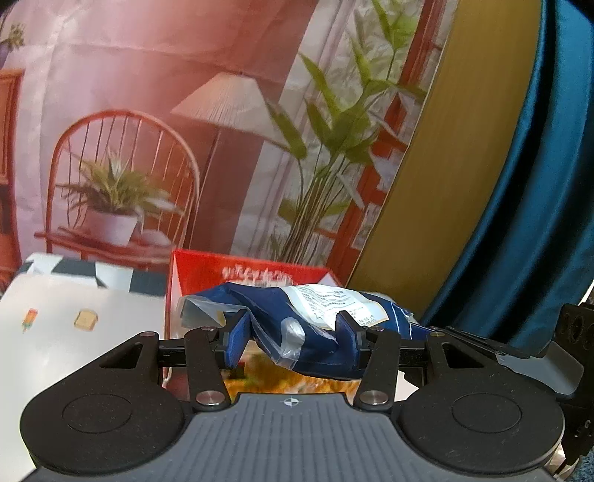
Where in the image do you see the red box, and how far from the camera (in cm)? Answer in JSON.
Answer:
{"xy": [238, 274], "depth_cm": 49.1}

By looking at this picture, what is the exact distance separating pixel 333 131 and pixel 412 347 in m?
0.637

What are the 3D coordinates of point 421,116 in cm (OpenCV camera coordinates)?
(37.0, -38.1, 66.5)

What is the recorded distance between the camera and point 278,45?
0.489 m

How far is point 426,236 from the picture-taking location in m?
0.766

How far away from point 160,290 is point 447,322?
2.720ft

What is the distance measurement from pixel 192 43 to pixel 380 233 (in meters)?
0.722

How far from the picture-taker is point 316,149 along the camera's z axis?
650mm

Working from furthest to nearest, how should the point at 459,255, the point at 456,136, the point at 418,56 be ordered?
1. the point at 459,255
2. the point at 456,136
3. the point at 418,56

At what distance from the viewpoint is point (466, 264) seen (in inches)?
27.85

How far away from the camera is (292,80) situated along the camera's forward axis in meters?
0.542

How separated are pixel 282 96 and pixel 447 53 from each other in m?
0.532

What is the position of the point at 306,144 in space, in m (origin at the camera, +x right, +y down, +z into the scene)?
(0.034, -0.255, 0.635)

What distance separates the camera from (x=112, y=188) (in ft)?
1.798

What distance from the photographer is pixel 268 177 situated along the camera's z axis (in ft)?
2.149

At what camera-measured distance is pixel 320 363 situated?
140 millimetres

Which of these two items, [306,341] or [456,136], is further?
[456,136]

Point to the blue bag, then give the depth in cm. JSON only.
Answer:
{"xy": [297, 326], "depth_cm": 14.1}

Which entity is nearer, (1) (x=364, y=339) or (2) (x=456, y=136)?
(1) (x=364, y=339)
